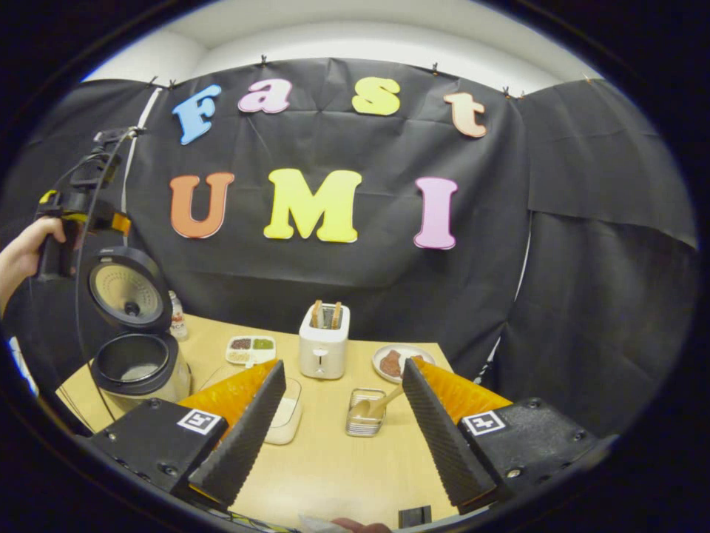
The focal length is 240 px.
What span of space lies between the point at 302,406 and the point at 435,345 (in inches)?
21.20

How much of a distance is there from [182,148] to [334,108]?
2.282ft

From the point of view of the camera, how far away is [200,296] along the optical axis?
867mm

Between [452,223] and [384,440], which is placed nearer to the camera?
[384,440]

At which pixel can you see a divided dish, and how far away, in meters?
(250,347), 0.684 meters

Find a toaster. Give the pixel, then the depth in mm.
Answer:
(324,340), 559 mm

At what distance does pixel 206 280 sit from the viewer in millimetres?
858

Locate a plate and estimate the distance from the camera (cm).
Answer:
(405, 353), 73.3 cm

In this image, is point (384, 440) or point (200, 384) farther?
point (200, 384)

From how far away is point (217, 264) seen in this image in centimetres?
85.1

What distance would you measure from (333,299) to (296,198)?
46.0cm

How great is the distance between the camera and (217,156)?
0.761 meters

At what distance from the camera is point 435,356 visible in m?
0.729

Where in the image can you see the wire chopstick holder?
(365, 421)

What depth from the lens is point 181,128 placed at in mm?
690

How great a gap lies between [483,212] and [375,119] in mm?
601

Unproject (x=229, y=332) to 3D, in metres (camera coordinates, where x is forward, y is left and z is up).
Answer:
(0.765, 0.463, -0.278)

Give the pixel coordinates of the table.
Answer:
(324,459)

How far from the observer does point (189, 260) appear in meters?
0.833

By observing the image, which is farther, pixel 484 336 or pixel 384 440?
pixel 484 336

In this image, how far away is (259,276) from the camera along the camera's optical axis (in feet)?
2.878

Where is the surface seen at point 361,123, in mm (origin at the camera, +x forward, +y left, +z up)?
(781, -33, 640)
